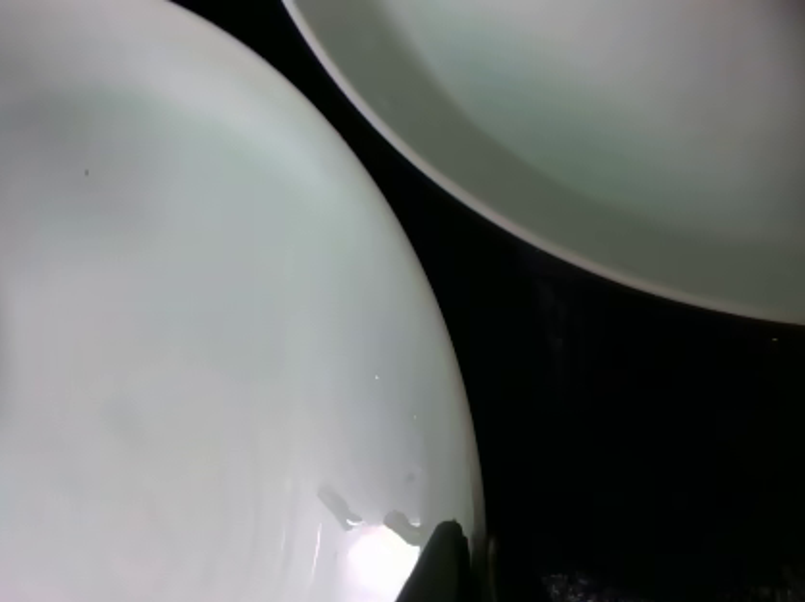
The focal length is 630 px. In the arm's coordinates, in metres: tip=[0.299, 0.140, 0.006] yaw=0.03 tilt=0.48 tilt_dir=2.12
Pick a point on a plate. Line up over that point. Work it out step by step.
Plate: at (143, 347)
Going straight down, the gripper lands at: (477, 553)
Offset right in the picture ≈ -0.067 m
Offset up in the picture ≈ 0.034 m
Picture right, in the arm's axes = (cos(yaw), sin(yaw)) = (cos(0.03), sin(0.03)) = (1.000, 0.030)
Picture up, in the arm's axes = (-sin(yaw), cos(yaw)) = (-0.030, 1.000)
Move = offset right · picture right + offset up · picture up = -0.067 · (1.000, 0.030) + 0.034 · (-0.030, 1.000) = (-0.068, 0.032) m
Goal = tip + move = (0.299, 0.140) + (-0.068, 0.032) = (0.231, 0.172) m
Length of the move = √((-0.068)² + 0.032²) = 0.075 m
Lined up already (within 0.02 m)? 0.075 ≥ 0.02, so no
